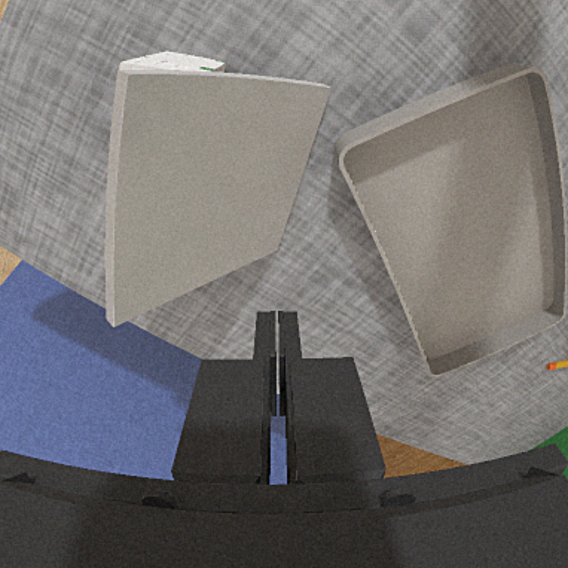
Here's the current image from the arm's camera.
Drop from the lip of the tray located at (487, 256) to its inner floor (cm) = 2
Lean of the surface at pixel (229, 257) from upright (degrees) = 38
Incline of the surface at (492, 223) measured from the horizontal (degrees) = 0
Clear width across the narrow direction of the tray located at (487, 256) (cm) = 16
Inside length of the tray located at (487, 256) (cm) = 26
